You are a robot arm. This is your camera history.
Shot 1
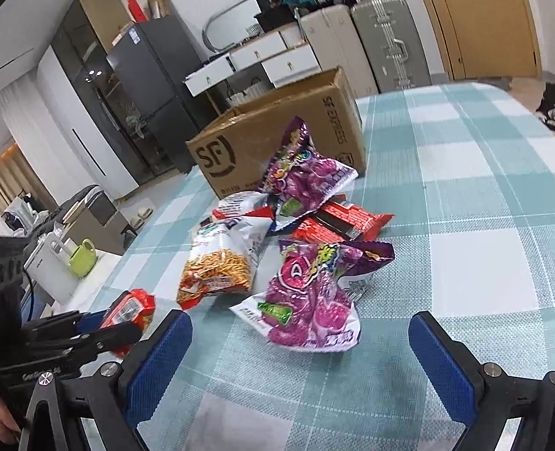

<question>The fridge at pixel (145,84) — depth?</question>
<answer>~188.0 cm</answer>
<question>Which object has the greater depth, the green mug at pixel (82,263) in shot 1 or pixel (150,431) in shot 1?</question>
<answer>the green mug at pixel (82,263) in shot 1</answer>
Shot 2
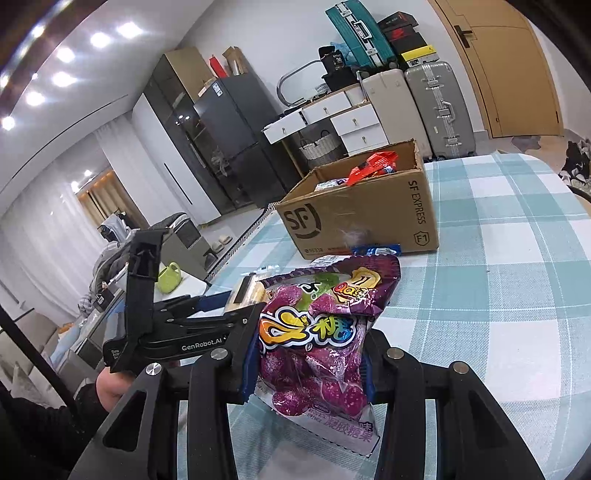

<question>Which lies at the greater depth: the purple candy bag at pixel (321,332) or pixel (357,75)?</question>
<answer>pixel (357,75)</answer>
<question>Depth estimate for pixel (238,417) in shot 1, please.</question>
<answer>~13.6 cm</answer>
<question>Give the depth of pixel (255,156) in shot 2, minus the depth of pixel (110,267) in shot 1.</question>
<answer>139.9 cm</answer>
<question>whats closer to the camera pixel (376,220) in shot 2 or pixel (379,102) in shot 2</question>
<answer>pixel (376,220) in shot 2</answer>
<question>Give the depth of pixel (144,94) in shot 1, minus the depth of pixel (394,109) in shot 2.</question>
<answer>66.8 cm</answer>
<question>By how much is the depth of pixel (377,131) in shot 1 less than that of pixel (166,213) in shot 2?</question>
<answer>276.8 cm</answer>
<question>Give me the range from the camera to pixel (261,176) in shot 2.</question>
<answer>~227.3 cm</answer>
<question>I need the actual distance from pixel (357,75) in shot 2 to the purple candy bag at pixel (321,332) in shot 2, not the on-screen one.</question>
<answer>~182.6 cm</answer>
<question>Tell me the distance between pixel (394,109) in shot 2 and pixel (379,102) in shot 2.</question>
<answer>~12.2 cm</answer>
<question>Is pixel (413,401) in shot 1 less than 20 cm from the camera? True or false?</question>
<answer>true</answer>
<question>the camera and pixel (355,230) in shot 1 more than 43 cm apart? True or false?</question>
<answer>false</answer>
